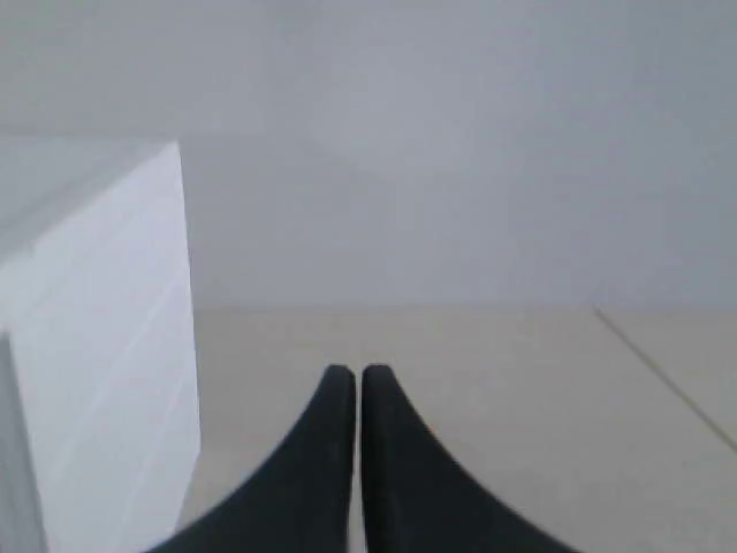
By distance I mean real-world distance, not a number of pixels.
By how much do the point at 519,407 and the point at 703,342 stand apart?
27.4 cm

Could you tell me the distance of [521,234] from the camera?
2.242 feet

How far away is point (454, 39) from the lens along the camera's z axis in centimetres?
59.5

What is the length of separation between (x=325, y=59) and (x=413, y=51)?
9.3 centimetres

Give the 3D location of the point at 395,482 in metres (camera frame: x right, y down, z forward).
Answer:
(0.004, 0.030, 0.075)

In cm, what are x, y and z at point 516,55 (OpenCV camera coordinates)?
(15.8, -20.8, 60.5)

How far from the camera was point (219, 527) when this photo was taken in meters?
0.063

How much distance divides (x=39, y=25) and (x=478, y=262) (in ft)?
1.741

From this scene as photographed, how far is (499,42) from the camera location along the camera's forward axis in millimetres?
599

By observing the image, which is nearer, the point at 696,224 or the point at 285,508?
the point at 285,508

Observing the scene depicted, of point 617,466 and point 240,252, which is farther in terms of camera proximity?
point 240,252

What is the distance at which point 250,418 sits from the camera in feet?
1.601

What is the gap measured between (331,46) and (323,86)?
0.134 feet

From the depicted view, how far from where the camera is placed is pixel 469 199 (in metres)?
0.663

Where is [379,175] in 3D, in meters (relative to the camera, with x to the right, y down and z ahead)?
(0.014, -0.087, 0.644)

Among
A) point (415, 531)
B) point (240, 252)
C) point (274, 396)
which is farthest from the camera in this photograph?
point (240, 252)

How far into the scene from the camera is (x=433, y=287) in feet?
2.304

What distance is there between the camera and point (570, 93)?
62.4 centimetres

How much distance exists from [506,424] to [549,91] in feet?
1.172

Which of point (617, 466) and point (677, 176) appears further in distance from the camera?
point (677, 176)

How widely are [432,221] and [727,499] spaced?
15.00 inches

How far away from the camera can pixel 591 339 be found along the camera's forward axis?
0.641 m

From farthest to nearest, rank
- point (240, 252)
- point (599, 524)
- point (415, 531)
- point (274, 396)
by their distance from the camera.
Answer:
point (240, 252) > point (274, 396) > point (599, 524) > point (415, 531)
